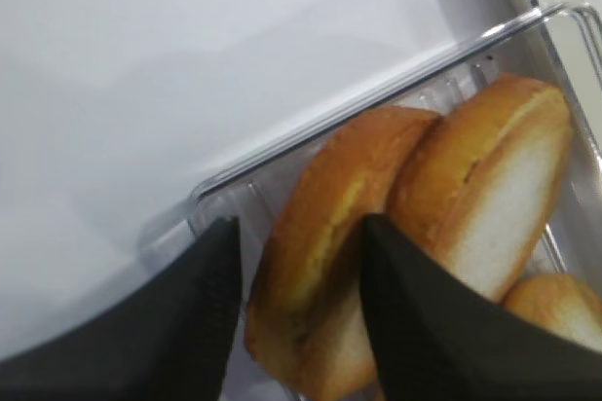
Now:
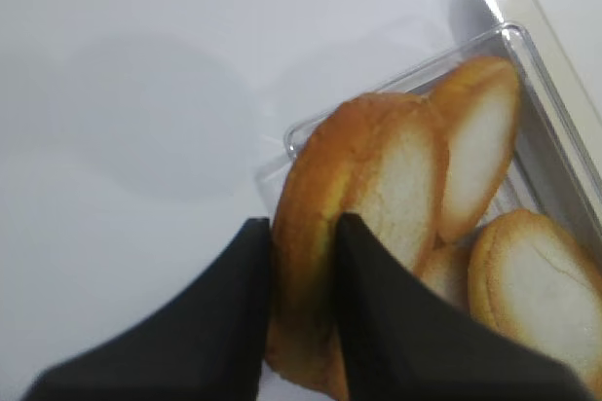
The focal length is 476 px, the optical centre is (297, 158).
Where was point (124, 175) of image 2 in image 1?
out of view
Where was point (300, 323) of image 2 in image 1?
moved
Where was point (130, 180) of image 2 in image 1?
out of view
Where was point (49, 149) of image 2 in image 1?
out of view
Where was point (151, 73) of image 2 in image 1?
out of view
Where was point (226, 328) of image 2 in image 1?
on the gripper
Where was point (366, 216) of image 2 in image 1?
moved
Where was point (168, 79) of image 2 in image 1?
out of view
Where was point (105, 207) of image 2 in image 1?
out of view
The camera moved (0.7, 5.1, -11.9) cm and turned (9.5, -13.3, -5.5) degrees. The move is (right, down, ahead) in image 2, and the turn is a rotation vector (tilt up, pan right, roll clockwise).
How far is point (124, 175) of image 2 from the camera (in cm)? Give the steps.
Same point in image 1: out of view, so can't triangulate
Depth ≈ 32.9 cm
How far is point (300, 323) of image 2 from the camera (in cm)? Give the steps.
Same point in image 1: it moved, so can't triangulate
Depth ≈ 11.6 cm
